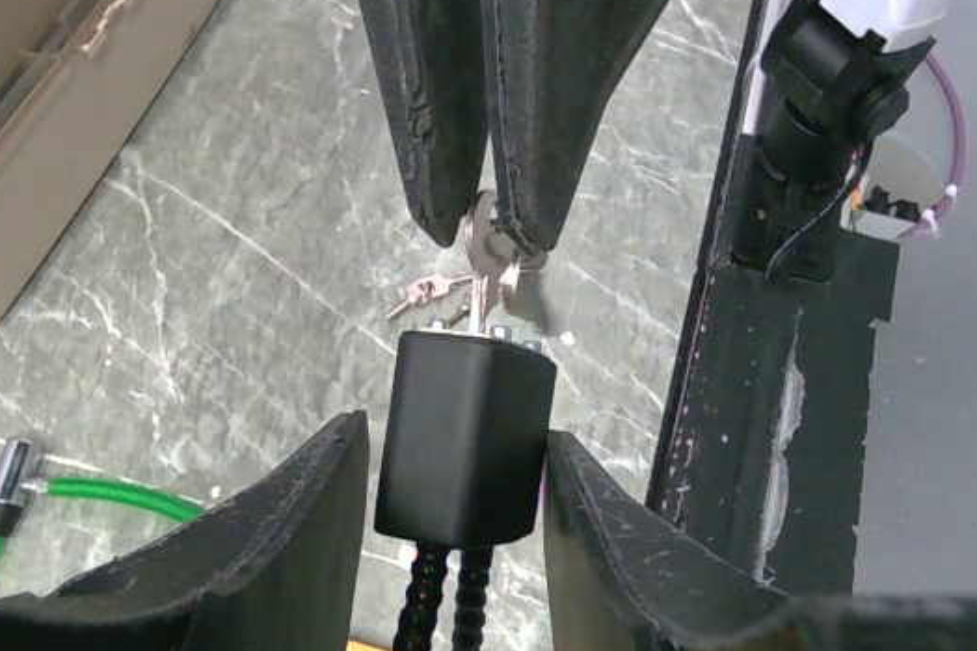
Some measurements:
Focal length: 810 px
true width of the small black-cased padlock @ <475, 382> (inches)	1.0
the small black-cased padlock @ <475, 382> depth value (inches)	4.6
